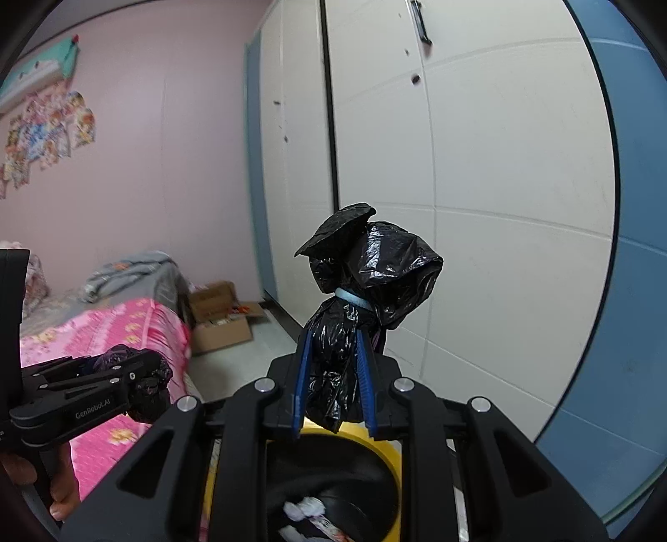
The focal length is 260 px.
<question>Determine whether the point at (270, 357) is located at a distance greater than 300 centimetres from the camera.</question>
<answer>No</answer>
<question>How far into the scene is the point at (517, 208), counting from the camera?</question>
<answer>33.8 centimetres</answer>
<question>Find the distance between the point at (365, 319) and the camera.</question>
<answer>12.2 centimetres</answer>
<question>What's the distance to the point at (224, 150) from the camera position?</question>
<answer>154.7 centimetres</answer>
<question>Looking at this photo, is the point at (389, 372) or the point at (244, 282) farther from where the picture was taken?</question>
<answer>The point at (244, 282)</answer>
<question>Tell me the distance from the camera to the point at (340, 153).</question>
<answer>72.6 centimetres</answer>
